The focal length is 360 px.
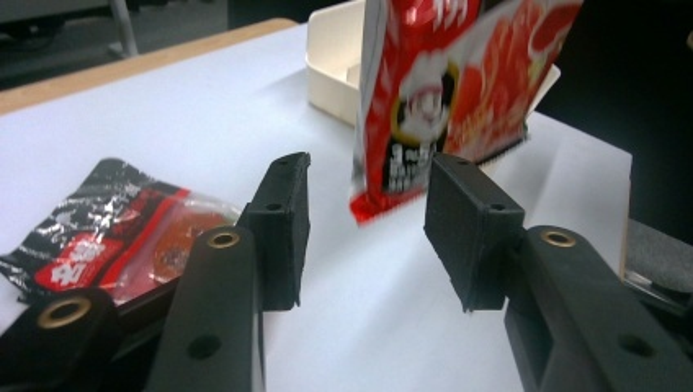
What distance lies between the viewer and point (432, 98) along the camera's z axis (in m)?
0.16

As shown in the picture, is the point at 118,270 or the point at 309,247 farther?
the point at 309,247

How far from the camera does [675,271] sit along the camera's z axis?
1268 millimetres

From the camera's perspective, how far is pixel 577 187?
37.9 centimetres

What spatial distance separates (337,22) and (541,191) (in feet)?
0.94

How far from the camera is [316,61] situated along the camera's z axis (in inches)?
15.32

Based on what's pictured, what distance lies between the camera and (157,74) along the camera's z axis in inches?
15.73

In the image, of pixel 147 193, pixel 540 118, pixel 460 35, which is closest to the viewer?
pixel 460 35

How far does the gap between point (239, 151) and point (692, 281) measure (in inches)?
64.39

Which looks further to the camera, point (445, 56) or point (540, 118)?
point (540, 118)

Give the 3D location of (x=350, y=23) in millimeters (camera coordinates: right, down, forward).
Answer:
(7, -202, 415)

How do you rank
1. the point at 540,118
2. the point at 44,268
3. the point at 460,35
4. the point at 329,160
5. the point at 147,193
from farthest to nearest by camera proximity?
the point at 540,118 > the point at 329,160 > the point at 147,193 > the point at 44,268 > the point at 460,35

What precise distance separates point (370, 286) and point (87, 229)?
7.59 inches

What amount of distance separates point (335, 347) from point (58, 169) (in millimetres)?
257

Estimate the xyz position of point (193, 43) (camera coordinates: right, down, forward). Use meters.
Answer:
(-0.214, -0.215, 0.498)

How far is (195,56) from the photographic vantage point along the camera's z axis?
0.46 metres

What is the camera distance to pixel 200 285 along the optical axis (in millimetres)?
63

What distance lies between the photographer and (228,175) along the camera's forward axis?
304mm

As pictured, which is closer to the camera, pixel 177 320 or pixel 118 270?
pixel 177 320

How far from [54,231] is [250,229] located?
21.8 cm

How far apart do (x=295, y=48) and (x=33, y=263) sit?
415 millimetres

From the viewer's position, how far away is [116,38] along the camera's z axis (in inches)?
68.33

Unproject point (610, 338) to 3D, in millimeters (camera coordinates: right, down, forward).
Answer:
(37, 20, 48)
